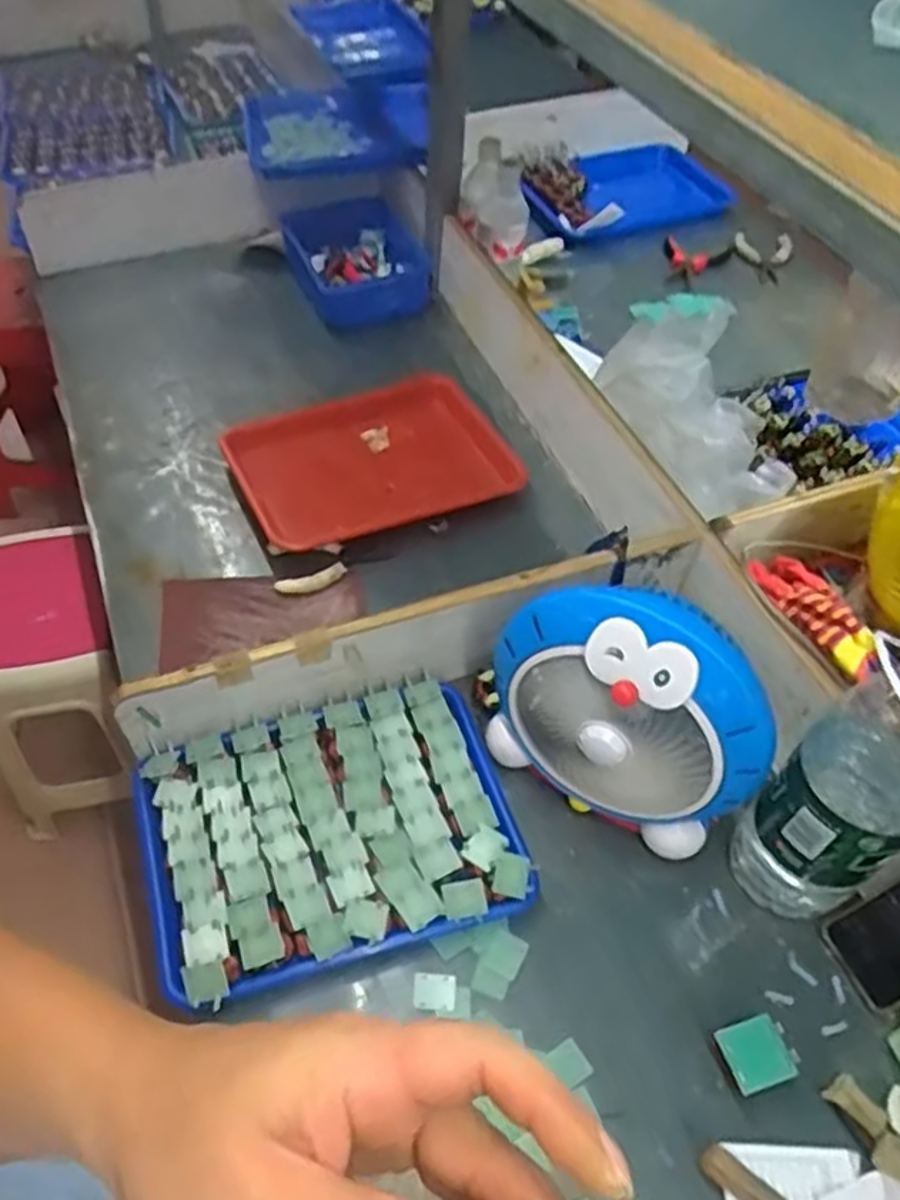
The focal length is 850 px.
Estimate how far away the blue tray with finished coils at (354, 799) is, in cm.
78.5
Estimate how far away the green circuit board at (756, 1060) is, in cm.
65.1
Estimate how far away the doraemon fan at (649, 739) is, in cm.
74.2
